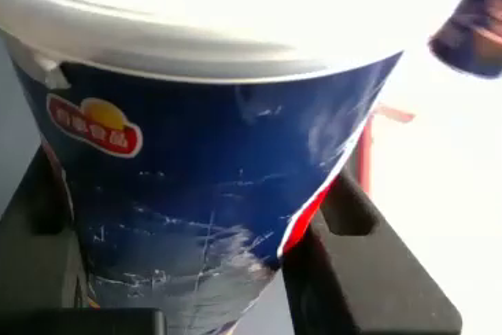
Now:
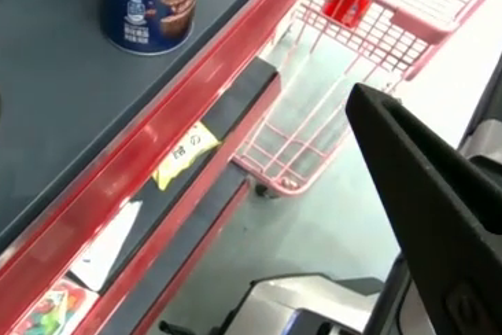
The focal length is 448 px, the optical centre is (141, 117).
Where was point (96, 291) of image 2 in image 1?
out of view
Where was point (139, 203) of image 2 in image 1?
out of view
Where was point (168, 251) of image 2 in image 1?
out of view
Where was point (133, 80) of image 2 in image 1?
out of view
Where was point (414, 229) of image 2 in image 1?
on the gripper
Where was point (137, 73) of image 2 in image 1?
out of view
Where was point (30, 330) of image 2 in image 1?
out of view
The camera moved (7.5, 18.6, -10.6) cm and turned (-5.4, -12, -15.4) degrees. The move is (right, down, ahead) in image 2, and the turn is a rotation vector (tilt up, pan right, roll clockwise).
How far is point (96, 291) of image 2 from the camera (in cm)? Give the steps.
Same point in image 1: out of view, so can't triangulate
Depth ≈ 62.7 cm
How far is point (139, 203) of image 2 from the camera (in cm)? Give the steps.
Same point in image 1: out of view, so can't triangulate
Depth ≈ 68.8 cm
